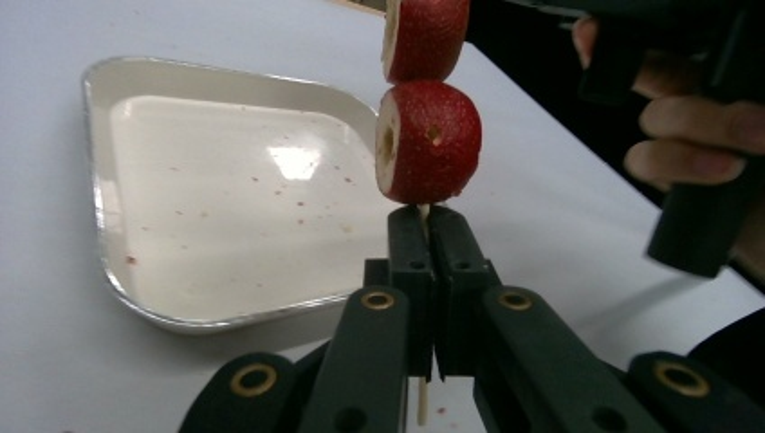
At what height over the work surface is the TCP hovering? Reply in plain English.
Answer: I'd estimate 5.8 cm.
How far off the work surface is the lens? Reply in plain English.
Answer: It's 12.8 cm up.
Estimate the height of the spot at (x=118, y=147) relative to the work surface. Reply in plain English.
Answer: It's 0.0 cm up.
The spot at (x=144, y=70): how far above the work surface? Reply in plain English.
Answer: It's 1.5 cm up.
